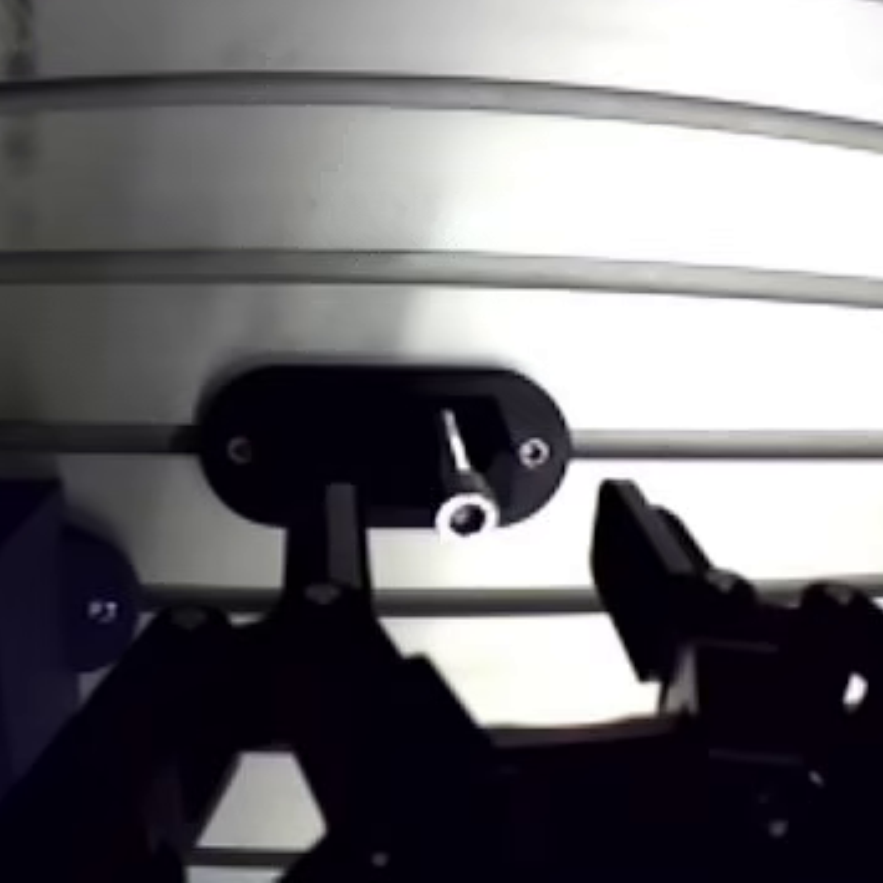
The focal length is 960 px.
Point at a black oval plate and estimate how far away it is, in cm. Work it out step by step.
Pixel: (312, 434)
Edge pixels: (192, 439), (570, 455)
Size in pixels = √((570 - 192)² + (455 - 439)²) = 378 px
True size ≈ 10.6 cm
Depth = focal length · true size / size in pixels = 960 · 10.6 / 378 = 26.9 cm
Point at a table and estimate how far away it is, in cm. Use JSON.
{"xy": [508, 170], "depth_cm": 25.7}
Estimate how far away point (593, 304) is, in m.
0.266
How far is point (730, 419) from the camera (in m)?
0.273
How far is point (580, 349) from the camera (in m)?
0.268
